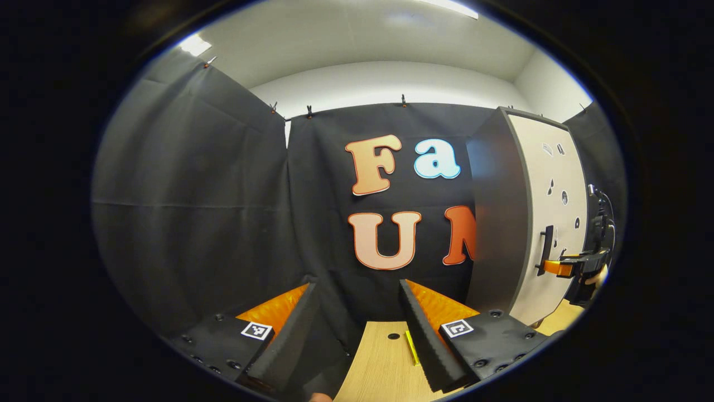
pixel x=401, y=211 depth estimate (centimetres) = 80.7
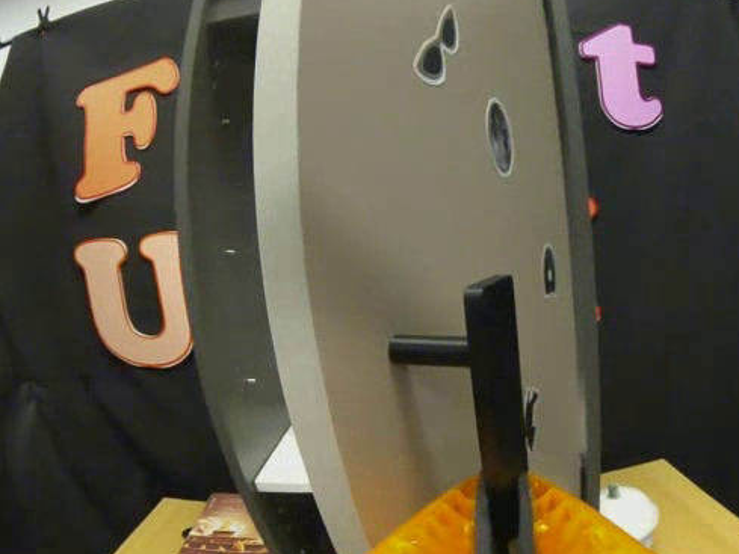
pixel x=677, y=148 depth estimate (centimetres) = 86.3
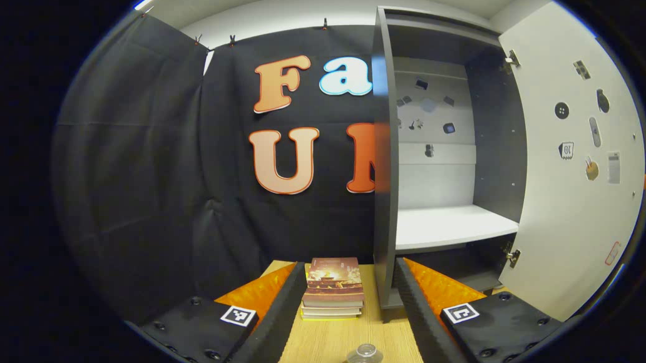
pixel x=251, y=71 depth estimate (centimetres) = 83.2
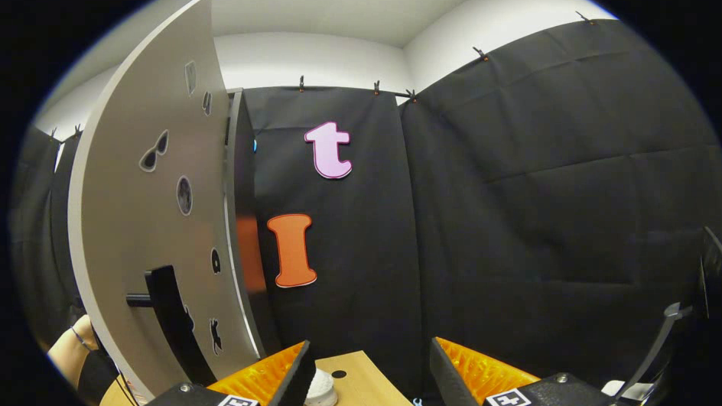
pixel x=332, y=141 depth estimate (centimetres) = 104.6
